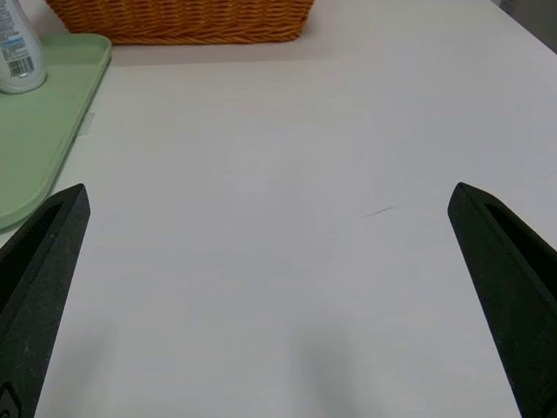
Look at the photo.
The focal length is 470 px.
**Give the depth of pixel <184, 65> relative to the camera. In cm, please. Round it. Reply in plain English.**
The camera is 42 cm from pixel <184, 65>.

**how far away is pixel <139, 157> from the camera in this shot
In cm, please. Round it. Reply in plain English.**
31 cm.

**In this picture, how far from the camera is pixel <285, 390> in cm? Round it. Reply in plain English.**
Approximately 19 cm.

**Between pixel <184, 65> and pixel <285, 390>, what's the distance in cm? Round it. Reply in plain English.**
Approximately 32 cm.

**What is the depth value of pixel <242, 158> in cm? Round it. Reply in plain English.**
It's about 32 cm away.

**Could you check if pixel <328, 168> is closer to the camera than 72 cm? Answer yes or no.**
yes

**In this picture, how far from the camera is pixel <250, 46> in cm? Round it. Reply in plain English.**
Maybe 45 cm.

